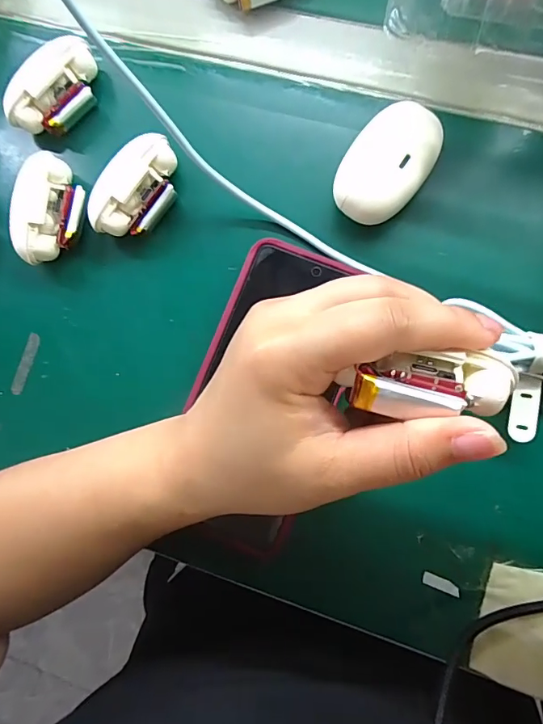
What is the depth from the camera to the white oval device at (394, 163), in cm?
25.3
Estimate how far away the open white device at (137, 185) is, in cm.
27.0
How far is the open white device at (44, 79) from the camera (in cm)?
28.3
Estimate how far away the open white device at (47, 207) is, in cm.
27.7
